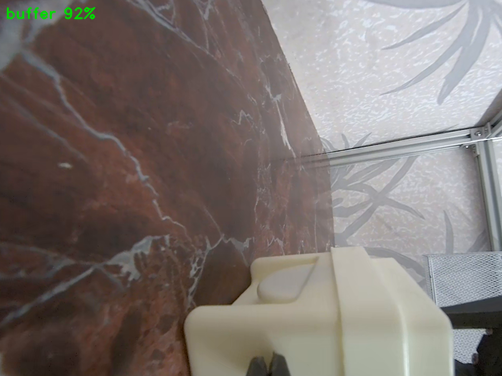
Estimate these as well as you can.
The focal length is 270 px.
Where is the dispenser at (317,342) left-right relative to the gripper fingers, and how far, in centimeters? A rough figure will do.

right by 2

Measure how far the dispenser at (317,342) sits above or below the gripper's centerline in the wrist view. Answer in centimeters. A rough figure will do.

up by 1

